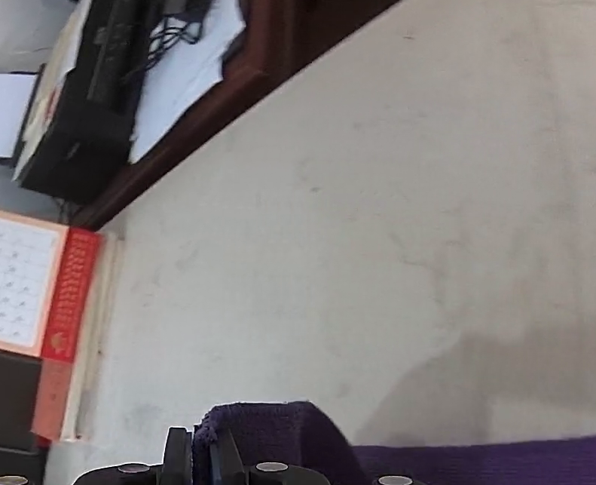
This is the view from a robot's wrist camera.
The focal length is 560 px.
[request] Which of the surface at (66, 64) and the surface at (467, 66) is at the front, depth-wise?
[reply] surface at (467, 66)
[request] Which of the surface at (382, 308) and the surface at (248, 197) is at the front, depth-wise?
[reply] surface at (382, 308)
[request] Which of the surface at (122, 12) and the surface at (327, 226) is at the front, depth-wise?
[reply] surface at (327, 226)
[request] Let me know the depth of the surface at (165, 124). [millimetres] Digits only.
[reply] 706
